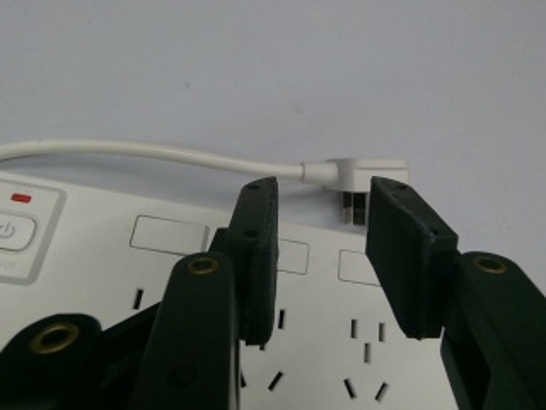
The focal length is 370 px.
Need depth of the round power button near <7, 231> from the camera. about 14.6 cm
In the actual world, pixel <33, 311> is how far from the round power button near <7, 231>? about 3.2 cm
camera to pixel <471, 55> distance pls about 26.0 cm
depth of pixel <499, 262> about 7.3 cm
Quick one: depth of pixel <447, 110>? about 23.7 cm
